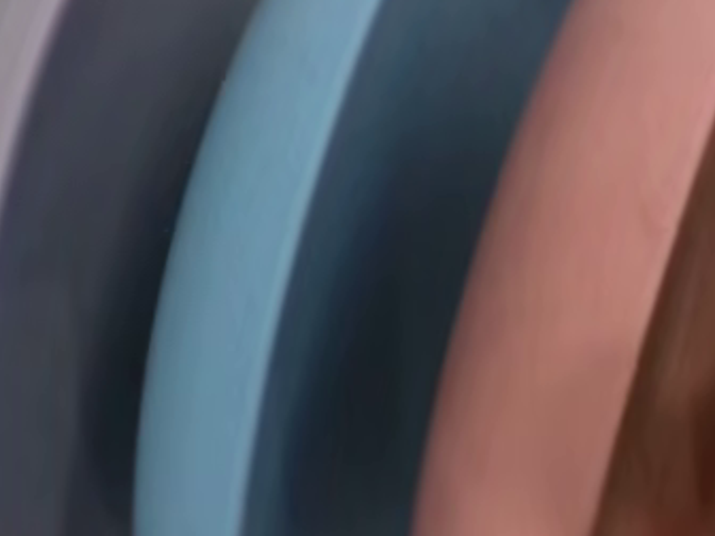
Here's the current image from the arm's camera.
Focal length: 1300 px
The picture puts the pink plate @ x=596, y=356 at a depth of 12 centimetres.
From the viewpoint of this photo, the point at x=501, y=513 is 13 centimetres away.
From the viewpoint of this photo, the point at x=543, y=315 is 13 centimetres away.
Seen from the camera, the point at x=620, y=190 lies at a depth of 12 centimetres.
The z-distance from the camera to the point at x=677, y=101 is 12 centimetres.
